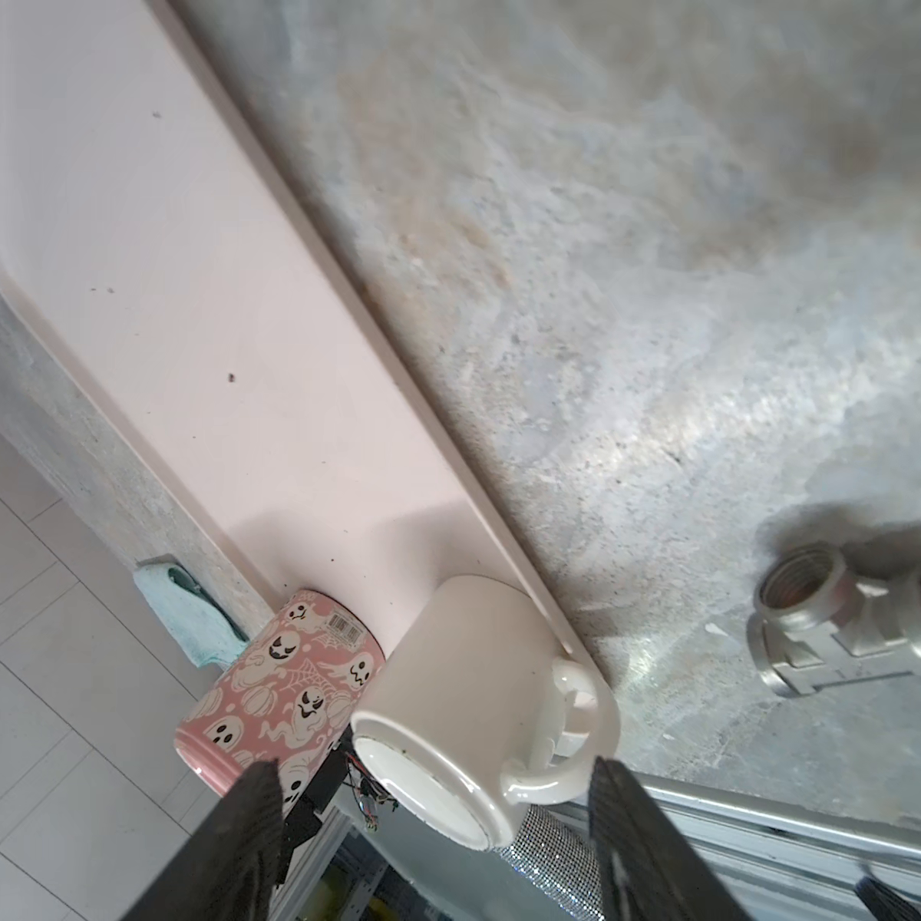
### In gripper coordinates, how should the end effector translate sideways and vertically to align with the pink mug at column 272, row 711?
Move 9.3 centimeters to the left and 16.0 centimeters down.

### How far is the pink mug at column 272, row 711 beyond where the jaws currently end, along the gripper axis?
16.2 centimeters in the pointing direction.

